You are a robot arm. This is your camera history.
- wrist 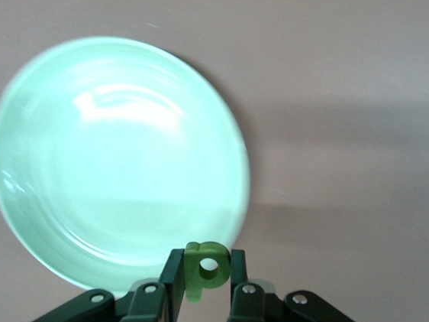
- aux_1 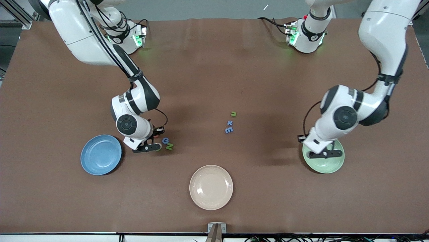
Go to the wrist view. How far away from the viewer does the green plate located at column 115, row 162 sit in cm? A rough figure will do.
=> 24
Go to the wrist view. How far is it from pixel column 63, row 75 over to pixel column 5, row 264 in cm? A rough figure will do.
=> 19
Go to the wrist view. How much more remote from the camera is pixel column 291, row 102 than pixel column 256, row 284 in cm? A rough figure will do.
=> 10
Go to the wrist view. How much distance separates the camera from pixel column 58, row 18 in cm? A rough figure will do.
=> 23
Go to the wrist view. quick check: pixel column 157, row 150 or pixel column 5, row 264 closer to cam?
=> pixel column 157, row 150
